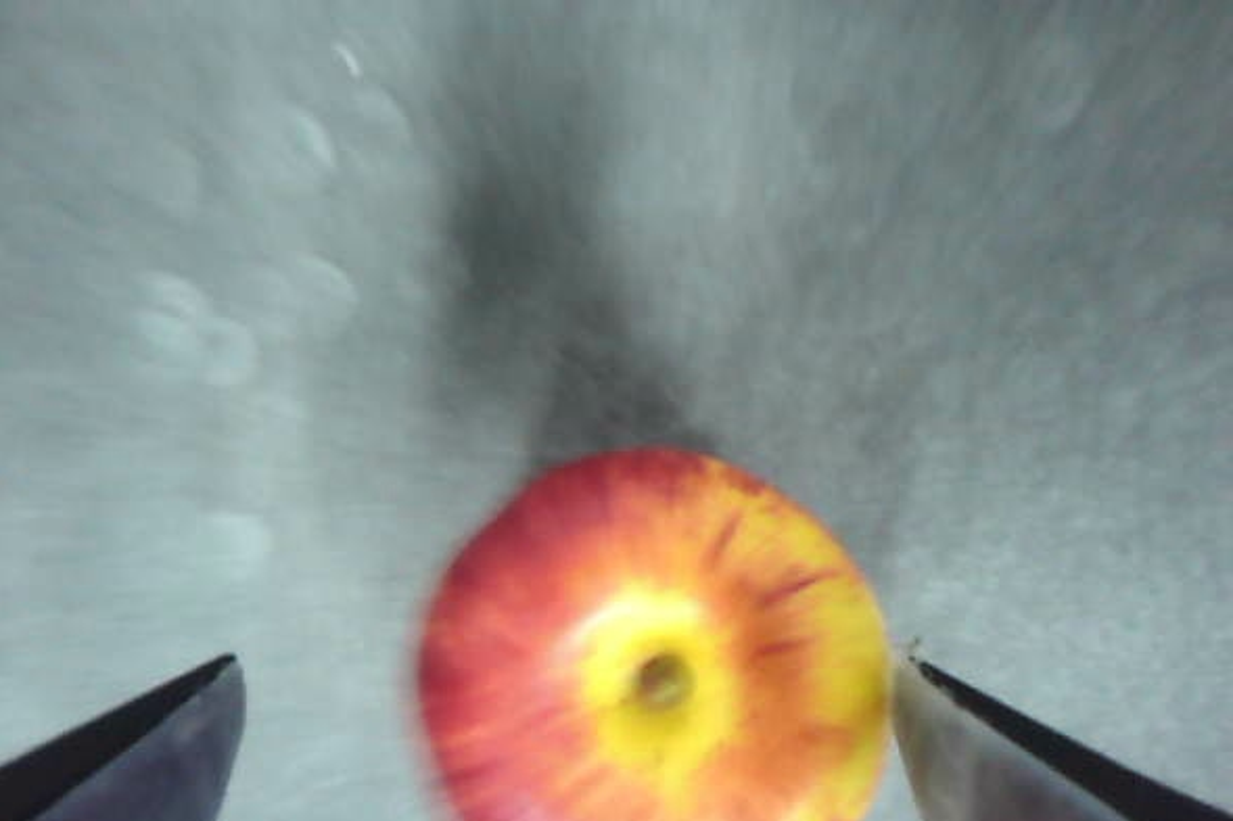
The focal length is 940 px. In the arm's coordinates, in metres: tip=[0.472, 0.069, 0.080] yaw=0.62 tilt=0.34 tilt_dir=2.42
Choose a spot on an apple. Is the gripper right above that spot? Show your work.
Apple: at (657, 686)
Going straight down, the gripper lands at: (580, 680)
Error right in the image ≈ 0.011 m
Error up in the image ≈ 0.000 m
Image right, in the arm's axes = (cos(yaw), sin(yaw)) = (cos(0.62), sin(0.62)) = (0.814, 0.581)
Image up, in the arm's axes = (-sin(yaw), cos(yaw)) = (-0.581, 0.814)
Move = error right × image right + error up × image up = 0.011 × (0.814, 0.581) + 0.000 × (-0.581, 0.814) = (0.009, 0.006) m
Target = tip + move = (0.472, 0.069) + (0.009, 0.006) = (0.481, 0.075) m
Length of the move = √(0.009² + 0.006²) = 0.011 m
Lined up (within 0.02 m)? 0.011 < 0.02, so yes
